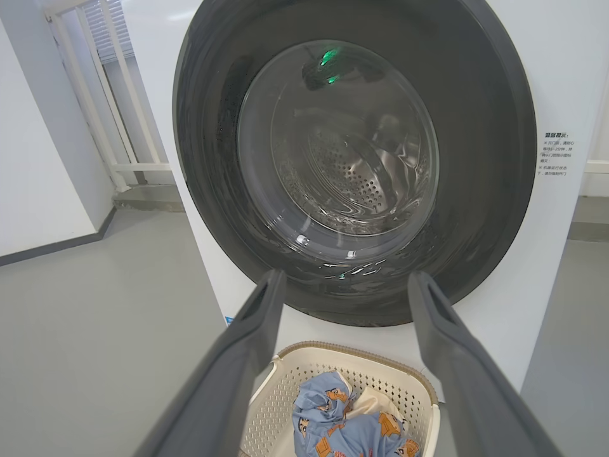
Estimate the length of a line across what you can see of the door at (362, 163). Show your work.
Physical size: about 45.7 cm
Opposite edges: (181, 163), (535, 163)
Apparent size = 535 - 181 = 354 px
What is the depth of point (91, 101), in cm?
138.0
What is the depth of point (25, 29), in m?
1.065
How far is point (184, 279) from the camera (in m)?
1.045
